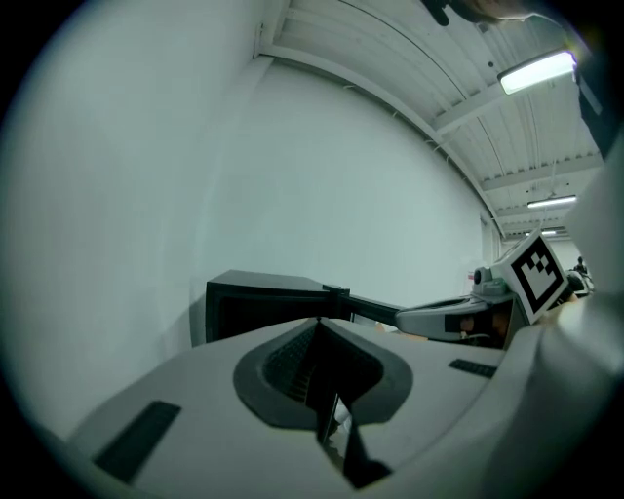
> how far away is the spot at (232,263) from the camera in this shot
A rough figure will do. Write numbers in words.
twenty-five inches
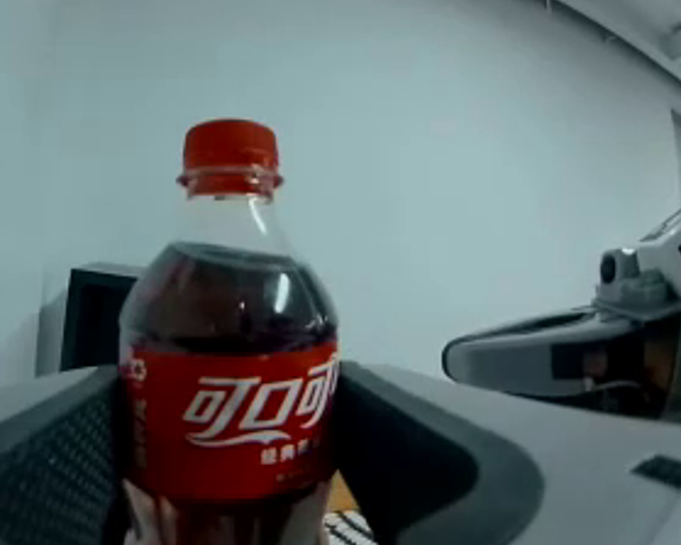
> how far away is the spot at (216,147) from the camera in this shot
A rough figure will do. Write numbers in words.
three inches
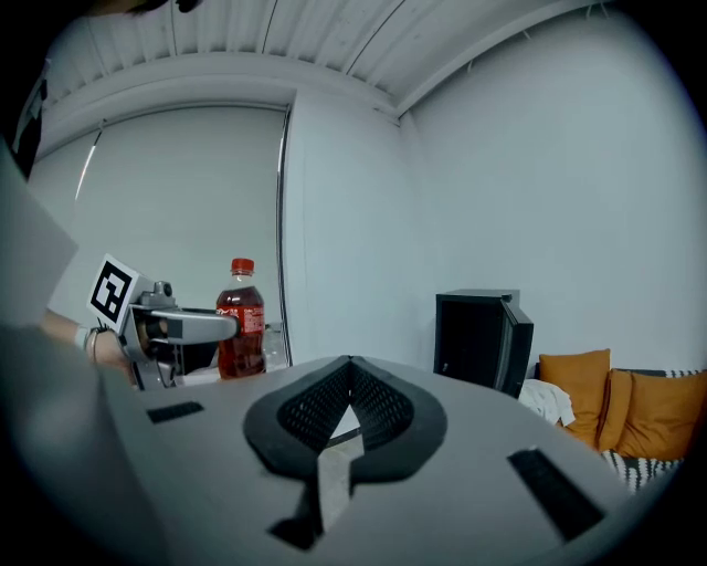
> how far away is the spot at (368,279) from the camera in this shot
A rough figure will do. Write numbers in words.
forty-one inches
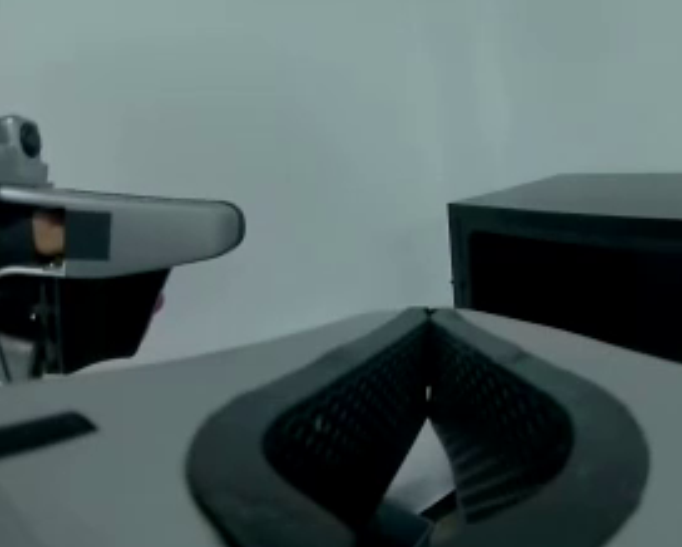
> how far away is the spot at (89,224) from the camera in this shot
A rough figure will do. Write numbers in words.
five inches
